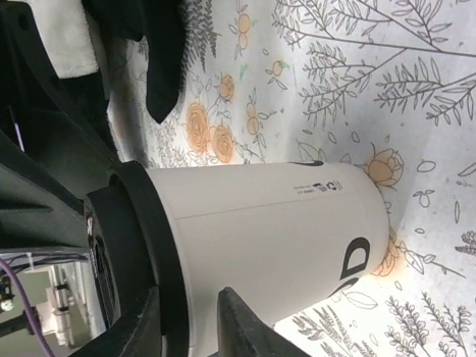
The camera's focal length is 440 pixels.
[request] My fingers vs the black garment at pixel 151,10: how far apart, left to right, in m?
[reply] 0.030 m left.
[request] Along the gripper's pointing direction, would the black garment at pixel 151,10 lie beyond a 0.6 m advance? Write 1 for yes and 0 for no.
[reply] 0
